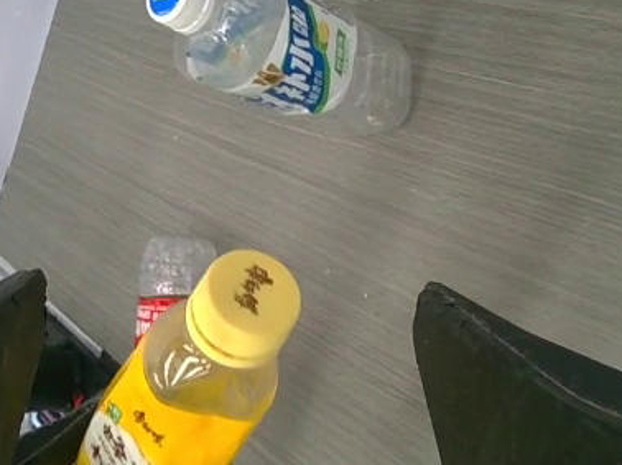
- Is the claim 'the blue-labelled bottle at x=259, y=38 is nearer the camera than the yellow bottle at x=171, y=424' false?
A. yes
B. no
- A
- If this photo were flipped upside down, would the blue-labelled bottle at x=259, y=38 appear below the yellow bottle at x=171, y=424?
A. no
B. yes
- B
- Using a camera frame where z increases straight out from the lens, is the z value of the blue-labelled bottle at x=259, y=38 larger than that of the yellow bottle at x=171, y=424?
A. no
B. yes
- B
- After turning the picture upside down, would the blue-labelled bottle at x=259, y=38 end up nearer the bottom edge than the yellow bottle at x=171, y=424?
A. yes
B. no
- A
